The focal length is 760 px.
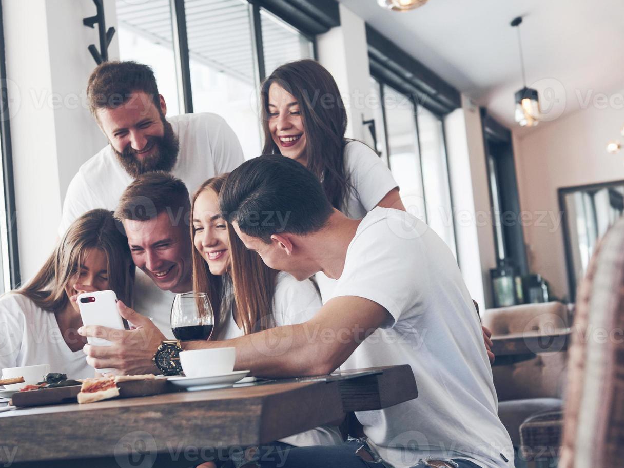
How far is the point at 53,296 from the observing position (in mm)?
2276

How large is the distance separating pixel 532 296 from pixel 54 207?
7413 millimetres

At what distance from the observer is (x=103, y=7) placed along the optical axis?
3257 millimetres

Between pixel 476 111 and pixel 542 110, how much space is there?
177 centimetres

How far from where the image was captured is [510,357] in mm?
3485

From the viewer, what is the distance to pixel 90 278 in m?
2.25

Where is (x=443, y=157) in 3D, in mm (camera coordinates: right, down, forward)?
(1530, -895, 8877)

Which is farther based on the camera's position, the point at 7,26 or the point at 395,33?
the point at 395,33

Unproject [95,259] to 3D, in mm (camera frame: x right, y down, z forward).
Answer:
(-644, 77, 2260)

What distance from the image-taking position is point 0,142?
3117 mm

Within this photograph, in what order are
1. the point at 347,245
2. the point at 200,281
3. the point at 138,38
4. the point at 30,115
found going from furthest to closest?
the point at 138,38 > the point at 30,115 > the point at 200,281 > the point at 347,245

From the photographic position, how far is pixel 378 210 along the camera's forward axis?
5.22 feet

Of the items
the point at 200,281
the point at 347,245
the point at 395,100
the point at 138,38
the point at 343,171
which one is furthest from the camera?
the point at 395,100

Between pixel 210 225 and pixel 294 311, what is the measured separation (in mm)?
415

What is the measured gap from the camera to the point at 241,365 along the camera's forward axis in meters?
1.40

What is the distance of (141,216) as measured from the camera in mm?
2268

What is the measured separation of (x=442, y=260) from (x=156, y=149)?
142 centimetres

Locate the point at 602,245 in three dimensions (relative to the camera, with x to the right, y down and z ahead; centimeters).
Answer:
(21, 1, 55)

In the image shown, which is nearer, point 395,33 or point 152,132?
point 152,132

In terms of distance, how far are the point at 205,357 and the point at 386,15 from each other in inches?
209

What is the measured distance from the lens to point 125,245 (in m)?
2.33

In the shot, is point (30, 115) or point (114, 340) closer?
point (114, 340)

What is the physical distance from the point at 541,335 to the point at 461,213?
5.56 meters
